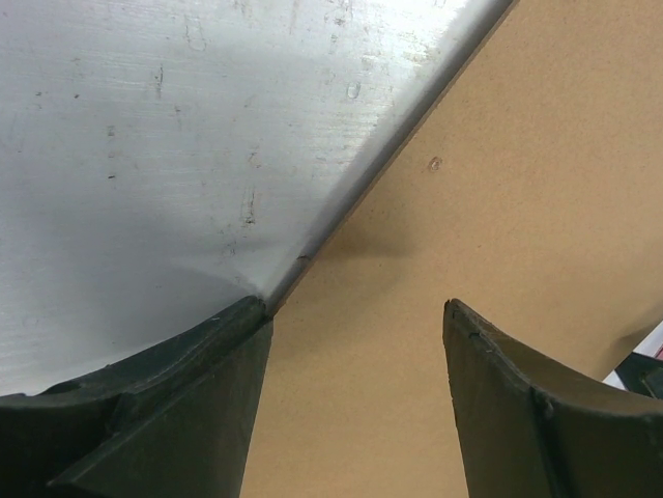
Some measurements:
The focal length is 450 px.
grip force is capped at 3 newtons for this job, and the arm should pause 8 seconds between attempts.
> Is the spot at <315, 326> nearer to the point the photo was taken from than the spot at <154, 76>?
No
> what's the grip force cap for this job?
the grip force is capped at 3 newtons.
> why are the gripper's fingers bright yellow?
they aren't yellow, the gripper's fingers are black.
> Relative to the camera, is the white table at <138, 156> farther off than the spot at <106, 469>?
Yes
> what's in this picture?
two dark gripper fingers are reaching over a flat brown board that lies on a scuffed, pale grey-white surface, with a bit of something dark and white at the right edge.
